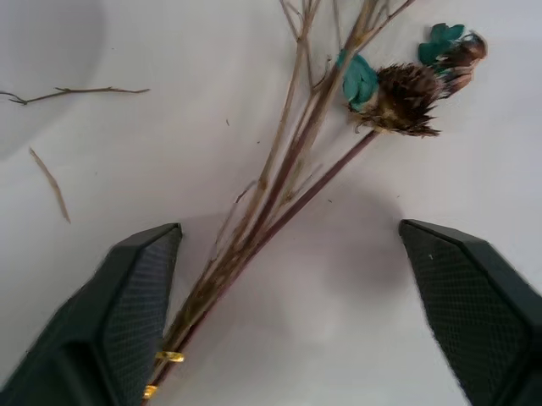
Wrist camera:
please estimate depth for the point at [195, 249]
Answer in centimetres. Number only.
10.8
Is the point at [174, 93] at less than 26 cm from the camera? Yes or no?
Yes.
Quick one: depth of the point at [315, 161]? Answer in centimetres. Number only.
11.5
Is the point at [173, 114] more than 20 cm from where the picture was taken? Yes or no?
No.
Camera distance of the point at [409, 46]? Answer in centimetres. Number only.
12.6
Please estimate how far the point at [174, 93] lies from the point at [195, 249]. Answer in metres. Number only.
0.057
